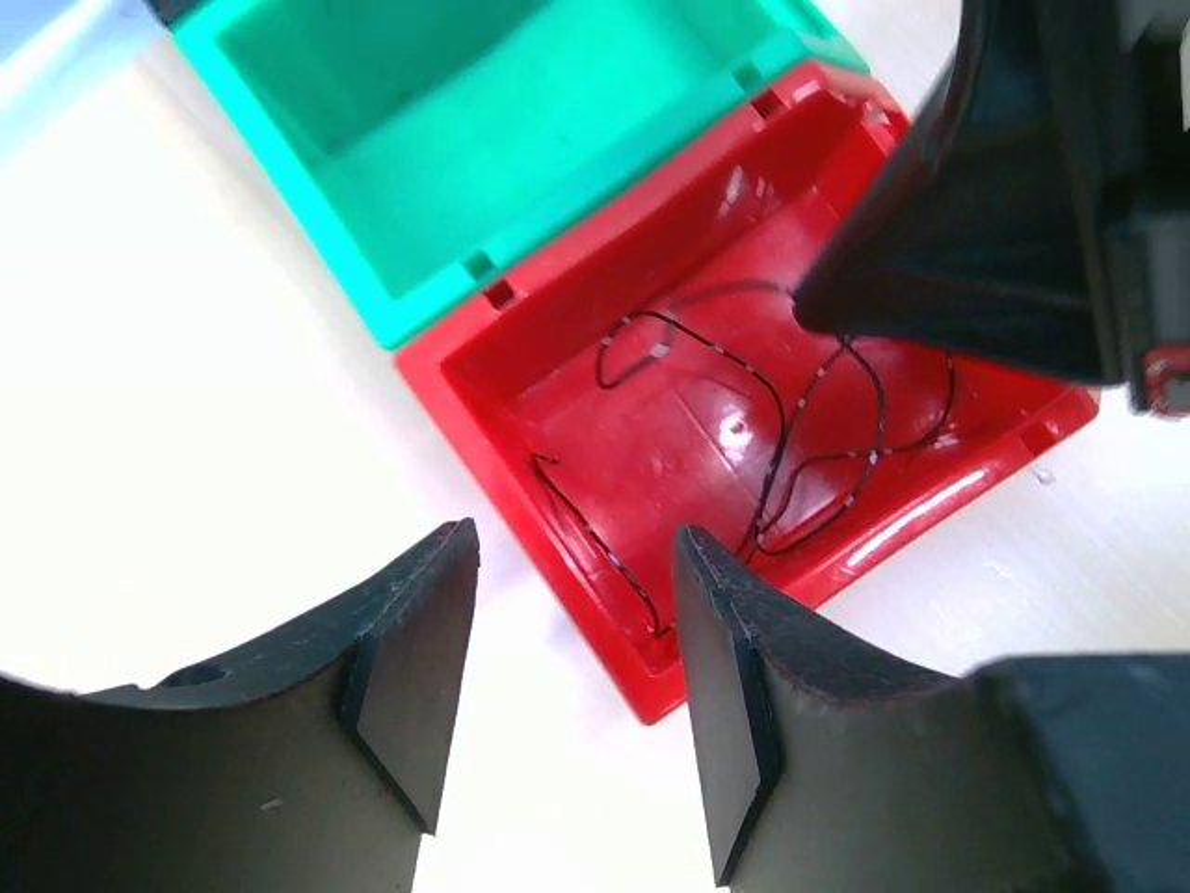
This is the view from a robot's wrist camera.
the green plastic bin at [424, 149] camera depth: 279 mm.
